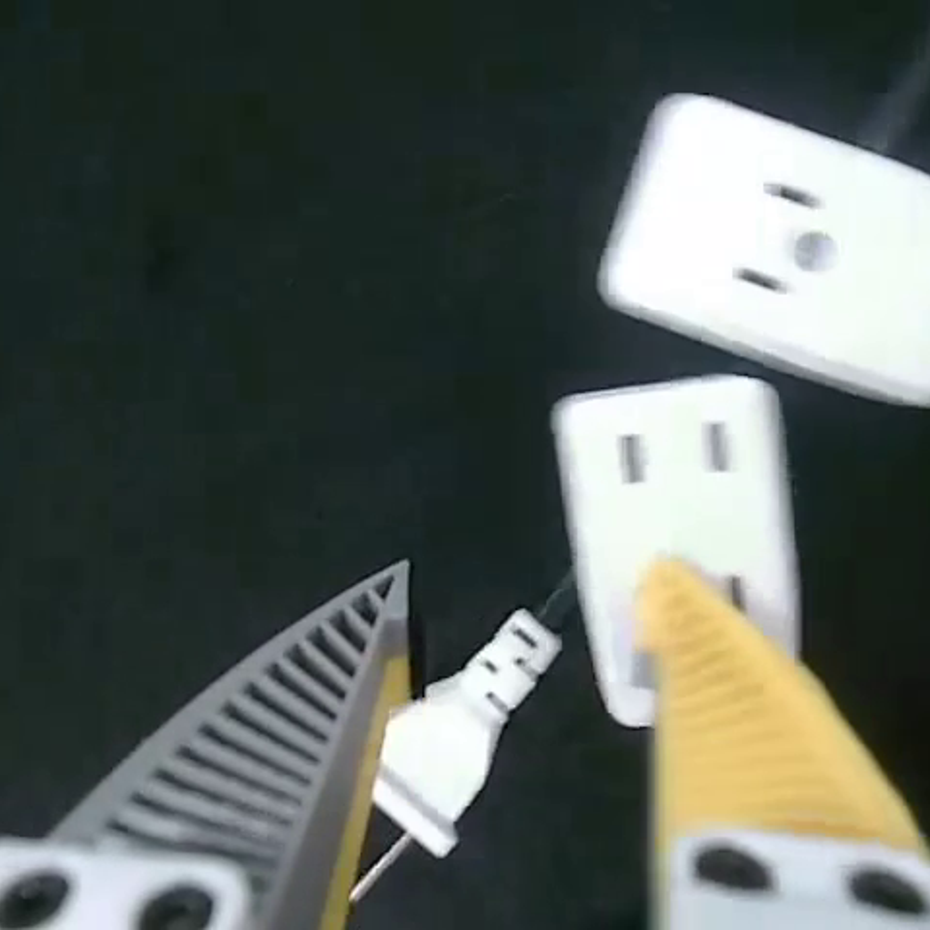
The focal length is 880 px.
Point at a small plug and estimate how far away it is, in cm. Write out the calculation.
Pixel: (431, 762)
Edge pixels: (399, 825), (511, 615)
Size in pixels = sqrt((511 - 399)^2 + (825 - 615)^2) = 238 px
Actual size: about 3.9 cm
Depth = focal length * actual size / size in pixels = 880 * 3.9 / 238 = 14.4 cm
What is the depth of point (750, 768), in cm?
8.8
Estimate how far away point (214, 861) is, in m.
0.077
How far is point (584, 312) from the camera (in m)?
0.145
